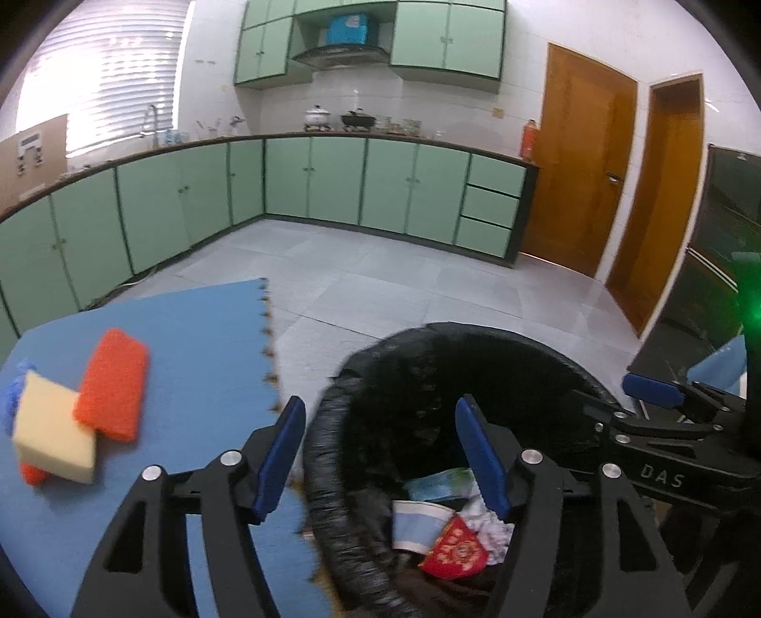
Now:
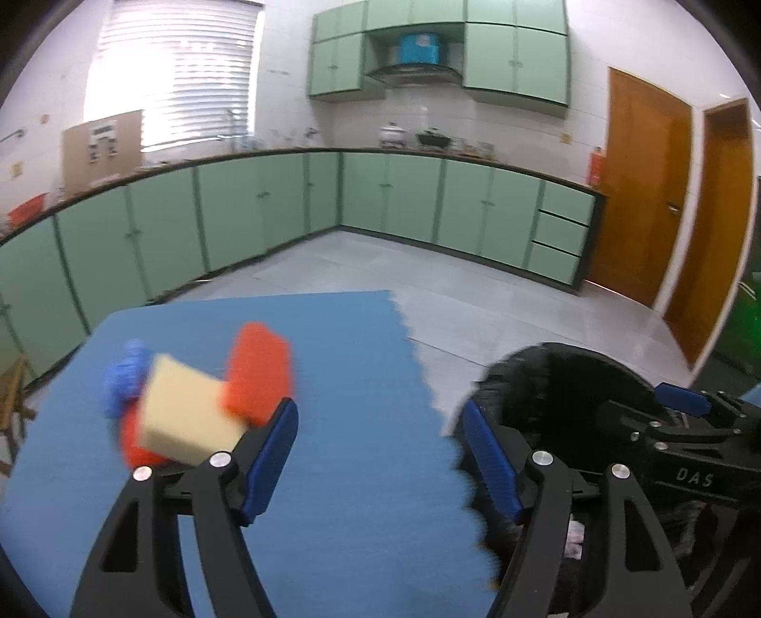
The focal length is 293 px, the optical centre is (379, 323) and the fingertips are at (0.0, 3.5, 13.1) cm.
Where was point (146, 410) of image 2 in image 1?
[16, 428]
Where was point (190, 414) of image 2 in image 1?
[49, 428]
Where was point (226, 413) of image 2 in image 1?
[81, 425]
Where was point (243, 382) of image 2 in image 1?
[93, 392]
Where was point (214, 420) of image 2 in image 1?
[73, 432]
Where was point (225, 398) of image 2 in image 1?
[77, 410]
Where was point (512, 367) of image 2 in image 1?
[375, 358]
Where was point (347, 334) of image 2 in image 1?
[207, 330]
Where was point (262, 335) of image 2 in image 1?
[118, 342]
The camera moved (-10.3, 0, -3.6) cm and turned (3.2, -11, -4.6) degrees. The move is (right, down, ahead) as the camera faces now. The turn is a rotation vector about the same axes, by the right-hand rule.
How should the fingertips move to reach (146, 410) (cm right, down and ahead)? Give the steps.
In image 1: (16, 428)
Lens distortion: too large to triangulate
Depth ≈ 16.5 cm
Right of the camera ≈ -18.0 cm
Down from the camera ≈ 6.6 cm
From the fingertips = (right, down, depth) - fingertips = (-18.0, 6.6, 16.5) - (0.0, 3.5, 13.1) = (-18.0, 3.1, 3.4) cm
Is that point where the fingertips would close? no
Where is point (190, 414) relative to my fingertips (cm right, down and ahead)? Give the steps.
In image 1: (49, 428)
Lens distortion: too large to triangulate
Depth ≈ 18.1 cm
Right of the camera ≈ -14.5 cm
Down from the camera ≈ 6.9 cm
From the fingertips = (right, down, depth) - fingertips = (-14.5, 6.9, 18.1) - (0.0, 3.5, 13.1) = (-14.5, 3.4, 5.0) cm
Is that point where the fingertips would close? no
